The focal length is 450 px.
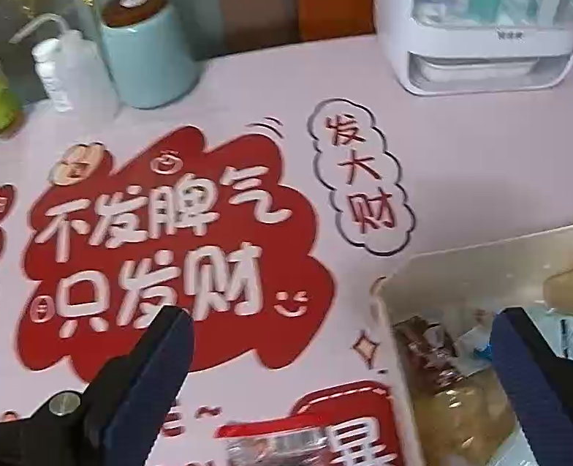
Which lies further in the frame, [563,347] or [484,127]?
[484,127]

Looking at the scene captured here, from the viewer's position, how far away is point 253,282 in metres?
0.403

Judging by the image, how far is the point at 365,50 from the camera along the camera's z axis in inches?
23.04

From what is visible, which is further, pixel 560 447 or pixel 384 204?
pixel 384 204

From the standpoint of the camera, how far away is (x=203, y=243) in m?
0.431

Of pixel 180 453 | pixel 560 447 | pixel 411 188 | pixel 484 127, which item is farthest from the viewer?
pixel 484 127

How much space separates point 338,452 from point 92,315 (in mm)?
252

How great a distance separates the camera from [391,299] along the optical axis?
331 mm

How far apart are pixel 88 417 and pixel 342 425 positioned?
0.920 ft

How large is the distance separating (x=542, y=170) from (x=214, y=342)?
1.261ft

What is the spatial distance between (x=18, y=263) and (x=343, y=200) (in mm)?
363

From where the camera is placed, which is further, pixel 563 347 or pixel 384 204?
pixel 384 204

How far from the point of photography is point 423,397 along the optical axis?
0.293 metres

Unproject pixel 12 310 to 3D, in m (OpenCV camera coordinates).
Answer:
(-0.290, 0.086, 0.405)

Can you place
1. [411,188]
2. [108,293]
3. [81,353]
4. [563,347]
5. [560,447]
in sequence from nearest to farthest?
1. [560,447]
2. [563,347]
3. [81,353]
4. [108,293]
5. [411,188]

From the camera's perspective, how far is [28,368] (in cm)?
36.9

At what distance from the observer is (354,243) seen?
414mm

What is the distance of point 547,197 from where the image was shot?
0.417 m

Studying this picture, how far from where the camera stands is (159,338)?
0.342ft

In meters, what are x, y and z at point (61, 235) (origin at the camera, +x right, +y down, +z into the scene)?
(-0.250, 0.007, 0.453)

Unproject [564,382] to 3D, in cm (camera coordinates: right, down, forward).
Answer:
(5.8, 3.3, 7.8)

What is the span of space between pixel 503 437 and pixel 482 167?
289mm

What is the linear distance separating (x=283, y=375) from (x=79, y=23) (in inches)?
21.36
